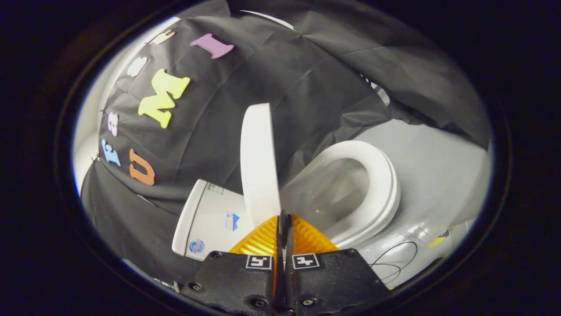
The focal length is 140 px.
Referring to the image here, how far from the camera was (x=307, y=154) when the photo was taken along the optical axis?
116.4cm

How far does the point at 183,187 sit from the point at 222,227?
0.845 metres

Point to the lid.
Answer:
[259, 162]

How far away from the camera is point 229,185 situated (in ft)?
3.456

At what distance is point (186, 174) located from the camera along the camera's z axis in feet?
2.909

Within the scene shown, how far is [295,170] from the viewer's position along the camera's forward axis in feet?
3.998

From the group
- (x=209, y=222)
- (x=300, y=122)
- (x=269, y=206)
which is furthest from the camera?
(x=300, y=122)

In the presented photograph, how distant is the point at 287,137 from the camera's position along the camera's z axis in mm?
1027

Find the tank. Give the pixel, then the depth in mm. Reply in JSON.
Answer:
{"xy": [210, 219], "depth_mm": 360}

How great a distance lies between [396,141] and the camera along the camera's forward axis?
585mm

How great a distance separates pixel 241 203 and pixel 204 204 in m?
0.160

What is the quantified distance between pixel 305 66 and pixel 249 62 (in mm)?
355

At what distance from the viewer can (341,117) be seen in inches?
37.60

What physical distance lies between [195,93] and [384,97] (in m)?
1.308

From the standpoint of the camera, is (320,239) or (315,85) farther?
(315,85)

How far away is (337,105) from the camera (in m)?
0.893

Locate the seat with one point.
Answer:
(377, 184)

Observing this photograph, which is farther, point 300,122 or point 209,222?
point 300,122

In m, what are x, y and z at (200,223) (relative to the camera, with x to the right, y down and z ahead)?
(-0.251, 0.216, 0.324)

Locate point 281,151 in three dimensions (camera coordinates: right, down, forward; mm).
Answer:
(-23, -73, 1083)
